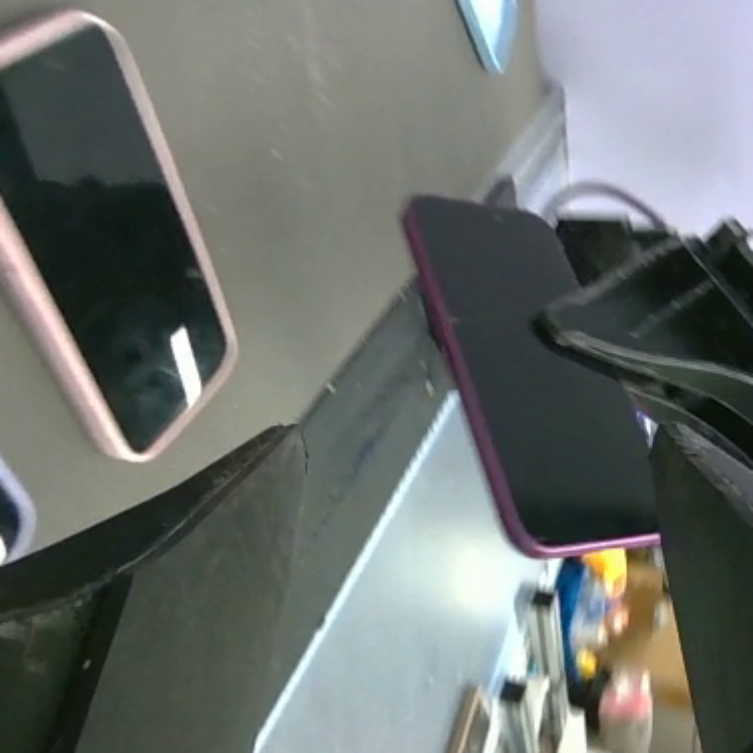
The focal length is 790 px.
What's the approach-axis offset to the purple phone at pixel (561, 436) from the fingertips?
approx. 6.3 cm

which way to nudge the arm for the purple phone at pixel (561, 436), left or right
right

